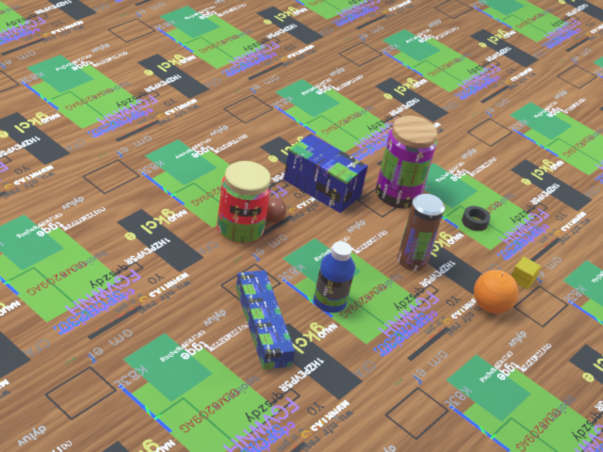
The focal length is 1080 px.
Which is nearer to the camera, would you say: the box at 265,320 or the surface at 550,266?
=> the box at 265,320
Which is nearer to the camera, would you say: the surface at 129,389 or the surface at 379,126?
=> the surface at 129,389
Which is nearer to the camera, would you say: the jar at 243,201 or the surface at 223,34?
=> the jar at 243,201
